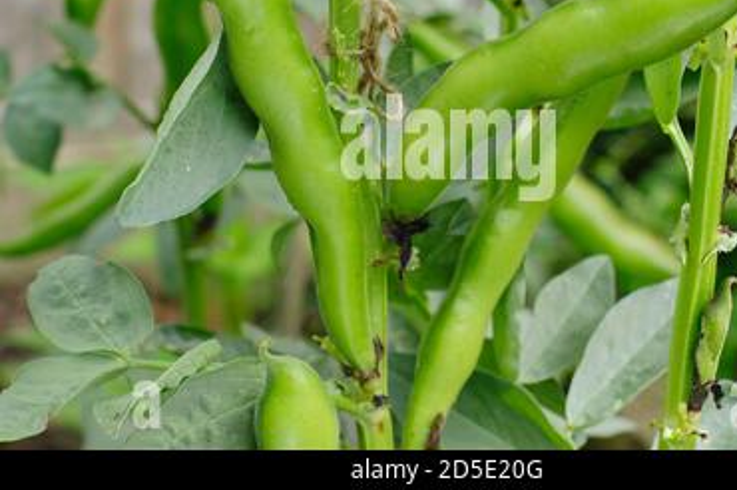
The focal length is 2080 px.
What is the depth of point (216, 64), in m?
0.601
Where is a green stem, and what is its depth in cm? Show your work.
Position in the image: (700, 238)
Edge pixels: (672, 449), (724, 30)
Apparent size = √((724 - 672)² + (449 - 30)²) = 422 px
Physical size ≈ 12.4 cm
Distance from the camera = focal length · physical size / apparent size = 2080 · 12.4 / 422 = 61.1 cm
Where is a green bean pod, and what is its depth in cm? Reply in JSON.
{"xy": [295, 124], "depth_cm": 60.0}
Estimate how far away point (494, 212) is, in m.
0.643
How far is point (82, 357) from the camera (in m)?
0.643
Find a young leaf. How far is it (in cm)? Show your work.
Position in the image: (194, 146)
Edge pixels: (148, 226), (224, 38)
Apparent size = √((224 - 148)² + (226 - 38)²) = 203 px
Physical size ≈ 5.7 cm
Distance from the camera = focal length · physical size / apparent size = 2080 · 5.7 / 203 = 58.4 cm
